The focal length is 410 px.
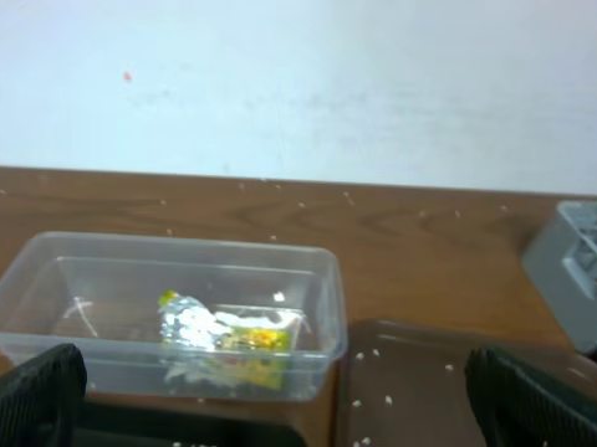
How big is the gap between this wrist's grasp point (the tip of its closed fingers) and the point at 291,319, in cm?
38.6

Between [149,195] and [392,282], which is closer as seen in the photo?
[392,282]

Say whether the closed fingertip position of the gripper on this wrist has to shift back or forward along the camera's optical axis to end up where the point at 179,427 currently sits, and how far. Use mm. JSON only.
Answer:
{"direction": "forward", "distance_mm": 261}

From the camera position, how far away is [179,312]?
0.379 metres

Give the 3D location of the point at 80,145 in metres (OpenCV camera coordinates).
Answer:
(-0.357, -0.127, 0.640)

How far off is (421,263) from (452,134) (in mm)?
228

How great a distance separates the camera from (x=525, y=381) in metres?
0.078

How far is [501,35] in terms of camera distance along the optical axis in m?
0.564

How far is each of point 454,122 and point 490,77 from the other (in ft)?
0.256

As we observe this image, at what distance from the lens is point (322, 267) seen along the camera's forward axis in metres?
0.428

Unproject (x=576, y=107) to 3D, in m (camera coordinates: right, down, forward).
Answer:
(0.425, -0.178, 0.634)

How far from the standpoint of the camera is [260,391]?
38.8 centimetres

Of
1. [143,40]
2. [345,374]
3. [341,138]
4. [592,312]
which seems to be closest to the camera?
[345,374]

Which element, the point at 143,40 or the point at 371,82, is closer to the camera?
the point at 143,40

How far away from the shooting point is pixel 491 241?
24.56 inches

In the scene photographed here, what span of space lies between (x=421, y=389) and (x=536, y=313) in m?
0.209

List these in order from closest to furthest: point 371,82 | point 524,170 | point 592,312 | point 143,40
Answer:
point 592,312, point 143,40, point 371,82, point 524,170

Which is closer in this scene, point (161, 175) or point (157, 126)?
point (157, 126)

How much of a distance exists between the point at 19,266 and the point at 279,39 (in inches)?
16.61

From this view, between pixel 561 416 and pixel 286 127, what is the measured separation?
0.599 m

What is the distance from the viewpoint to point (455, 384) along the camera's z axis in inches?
16.93

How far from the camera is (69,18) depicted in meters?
0.523

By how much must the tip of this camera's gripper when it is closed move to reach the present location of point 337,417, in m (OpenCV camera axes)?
(0.043, 0.153, 0.292)

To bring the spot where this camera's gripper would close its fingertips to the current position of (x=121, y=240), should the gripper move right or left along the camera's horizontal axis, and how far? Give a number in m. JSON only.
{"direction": "left", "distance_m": 0.181}

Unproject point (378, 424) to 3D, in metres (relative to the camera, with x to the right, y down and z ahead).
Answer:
(0.076, 0.193, 0.389)

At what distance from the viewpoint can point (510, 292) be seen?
0.546 meters

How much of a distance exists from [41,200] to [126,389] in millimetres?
371
